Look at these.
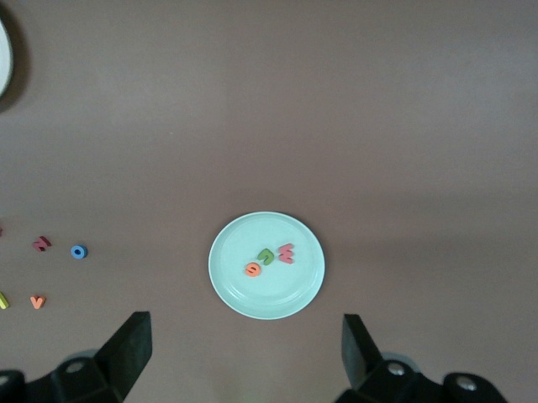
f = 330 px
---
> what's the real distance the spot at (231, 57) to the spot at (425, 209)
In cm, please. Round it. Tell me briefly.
Roughly 40 centimeters in a straight line.
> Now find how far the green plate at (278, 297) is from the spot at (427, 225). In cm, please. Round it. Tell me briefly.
Roughly 29 centimeters.
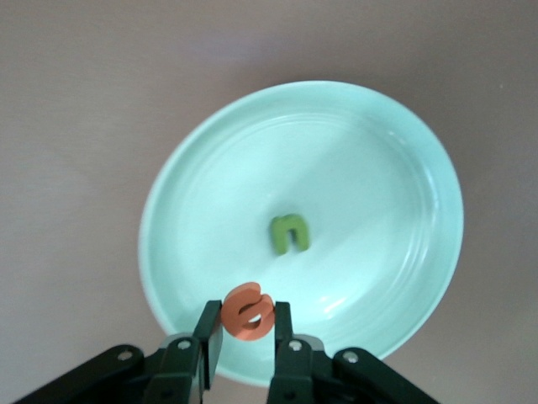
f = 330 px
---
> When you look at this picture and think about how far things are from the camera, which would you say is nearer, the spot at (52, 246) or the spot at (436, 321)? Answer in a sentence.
The closer one is the spot at (52, 246).
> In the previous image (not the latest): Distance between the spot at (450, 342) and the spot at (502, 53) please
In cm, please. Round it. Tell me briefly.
Close to 50 centimeters.
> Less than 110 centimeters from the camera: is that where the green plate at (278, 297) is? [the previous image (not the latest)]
Yes.
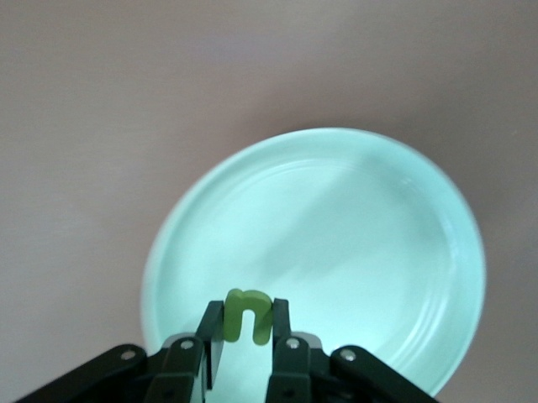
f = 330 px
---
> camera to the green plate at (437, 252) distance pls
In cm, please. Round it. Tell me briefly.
20 centimeters.
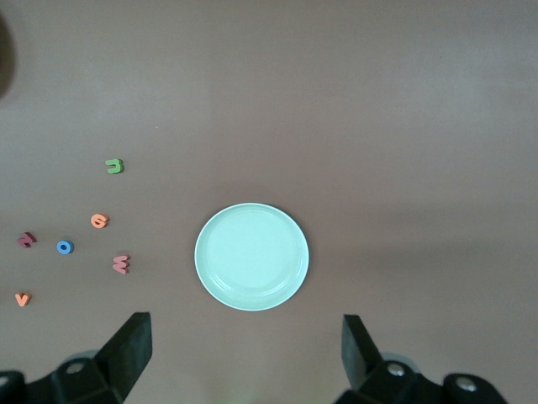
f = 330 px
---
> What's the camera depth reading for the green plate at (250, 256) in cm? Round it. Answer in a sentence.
It's about 58 centimeters away.
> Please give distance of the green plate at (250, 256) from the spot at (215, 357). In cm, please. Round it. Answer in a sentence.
The distance is about 22 centimeters.
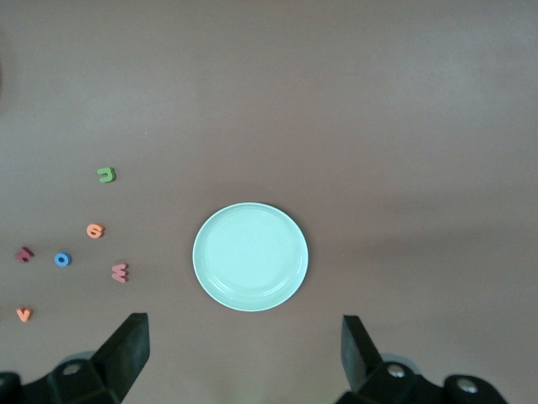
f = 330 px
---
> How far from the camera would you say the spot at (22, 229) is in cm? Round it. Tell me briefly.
Roughly 59 centimeters from the viewpoint.
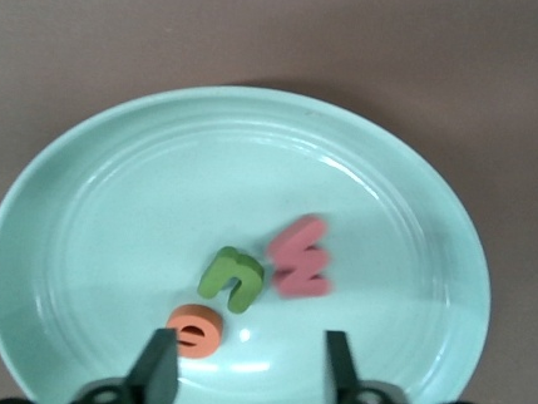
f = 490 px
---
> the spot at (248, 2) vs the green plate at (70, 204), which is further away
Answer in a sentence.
The green plate at (70, 204) is farther.
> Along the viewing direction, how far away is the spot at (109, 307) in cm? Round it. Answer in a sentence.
Its depth is about 22 centimeters.
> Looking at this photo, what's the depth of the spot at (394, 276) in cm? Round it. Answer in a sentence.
It's about 20 centimeters away.
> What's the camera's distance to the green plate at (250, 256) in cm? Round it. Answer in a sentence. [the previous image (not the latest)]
The green plate at (250, 256) sits about 58 centimeters away.
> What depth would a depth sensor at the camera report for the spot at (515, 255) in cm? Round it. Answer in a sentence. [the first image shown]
It's 55 centimeters away.
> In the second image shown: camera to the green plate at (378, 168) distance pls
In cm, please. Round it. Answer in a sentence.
The green plate at (378, 168) sits about 21 centimeters away.
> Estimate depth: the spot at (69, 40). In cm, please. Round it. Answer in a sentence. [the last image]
It's 17 centimeters away.
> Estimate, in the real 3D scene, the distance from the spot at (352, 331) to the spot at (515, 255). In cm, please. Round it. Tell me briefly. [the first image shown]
Best guess: 58 centimeters.
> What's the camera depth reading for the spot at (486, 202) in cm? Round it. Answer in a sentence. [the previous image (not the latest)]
The spot at (486, 202) sits about 56 centimeters away.
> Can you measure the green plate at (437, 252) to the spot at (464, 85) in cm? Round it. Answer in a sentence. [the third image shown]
It comes to 10 centimeters.
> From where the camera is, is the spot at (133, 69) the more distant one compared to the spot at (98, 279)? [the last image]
No.
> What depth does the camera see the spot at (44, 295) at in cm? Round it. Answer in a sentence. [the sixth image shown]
The spot at (44, 295) sits about 21 centimeters away.
